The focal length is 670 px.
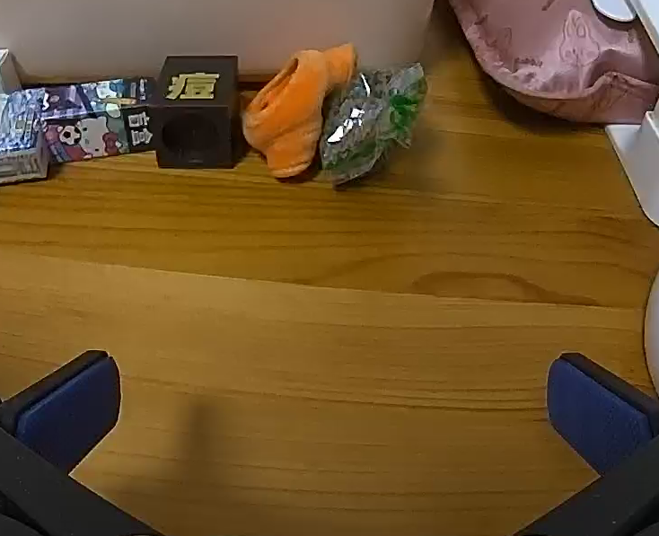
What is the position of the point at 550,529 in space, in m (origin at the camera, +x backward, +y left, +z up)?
(-0.064, -0.023, -0.028)

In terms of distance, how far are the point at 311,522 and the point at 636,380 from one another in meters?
0.119

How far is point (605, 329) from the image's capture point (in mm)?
225

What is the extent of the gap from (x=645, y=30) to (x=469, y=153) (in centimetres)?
10.3

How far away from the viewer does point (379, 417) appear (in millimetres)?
202

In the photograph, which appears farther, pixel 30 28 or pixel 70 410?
pixel 30 28

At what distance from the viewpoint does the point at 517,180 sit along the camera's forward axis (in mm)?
277

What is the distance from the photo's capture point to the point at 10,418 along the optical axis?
0.091m

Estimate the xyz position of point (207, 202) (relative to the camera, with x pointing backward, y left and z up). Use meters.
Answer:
(-0.264, 0.049, 0.026)

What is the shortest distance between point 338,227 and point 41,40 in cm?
16.8

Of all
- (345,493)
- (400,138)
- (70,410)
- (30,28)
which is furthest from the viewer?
(30,28)

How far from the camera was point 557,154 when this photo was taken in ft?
0.949

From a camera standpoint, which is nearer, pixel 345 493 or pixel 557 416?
pixel 557 416

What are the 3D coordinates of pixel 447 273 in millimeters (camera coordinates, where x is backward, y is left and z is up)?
(-242, -43, -2)

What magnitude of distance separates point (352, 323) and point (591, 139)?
0.520ft

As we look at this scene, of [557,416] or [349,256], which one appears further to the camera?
[349,256]

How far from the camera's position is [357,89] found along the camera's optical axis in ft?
0.827

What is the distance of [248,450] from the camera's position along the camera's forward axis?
194mm

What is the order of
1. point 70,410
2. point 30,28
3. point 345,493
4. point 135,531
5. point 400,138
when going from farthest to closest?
point 30,28, point 400,138, point 345,493, point 70,410, point 135,531

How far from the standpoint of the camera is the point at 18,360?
0.687 ft

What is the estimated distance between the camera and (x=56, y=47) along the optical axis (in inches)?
11.17

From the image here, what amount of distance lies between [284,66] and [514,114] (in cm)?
11.3

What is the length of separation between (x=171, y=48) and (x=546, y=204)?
0.179 meters
